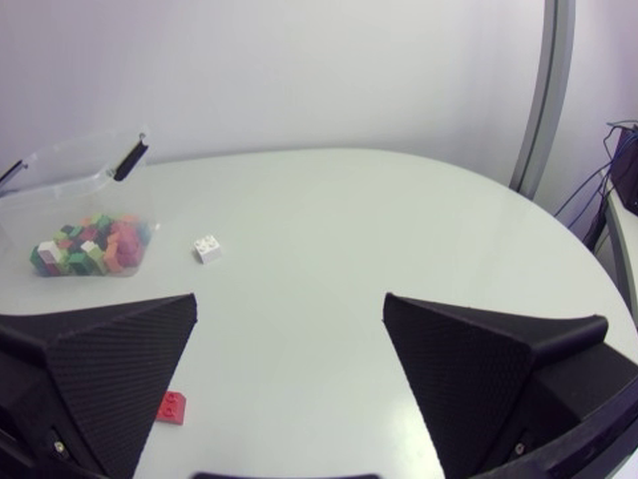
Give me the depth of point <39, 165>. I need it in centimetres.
37.4 centimetres.

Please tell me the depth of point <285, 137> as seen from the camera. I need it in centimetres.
69.8 centimetres.

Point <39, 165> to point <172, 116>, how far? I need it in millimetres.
340 millimetres.

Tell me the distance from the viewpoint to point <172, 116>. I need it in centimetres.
61.5 centimetres.

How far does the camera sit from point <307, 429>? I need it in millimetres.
251 millimetres.

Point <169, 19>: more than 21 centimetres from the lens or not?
Yep.

